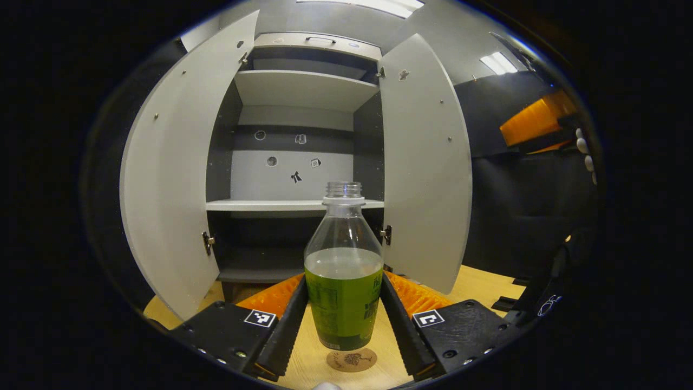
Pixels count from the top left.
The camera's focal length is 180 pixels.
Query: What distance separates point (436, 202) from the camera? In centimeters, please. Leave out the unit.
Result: 29.4
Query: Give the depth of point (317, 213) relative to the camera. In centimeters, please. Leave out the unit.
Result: 62.1
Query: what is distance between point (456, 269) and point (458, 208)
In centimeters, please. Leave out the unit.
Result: 12.4
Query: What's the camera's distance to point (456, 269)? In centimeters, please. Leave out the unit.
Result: 23.6
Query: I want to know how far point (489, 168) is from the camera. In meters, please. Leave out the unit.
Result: 0.840
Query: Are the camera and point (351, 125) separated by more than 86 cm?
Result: No.
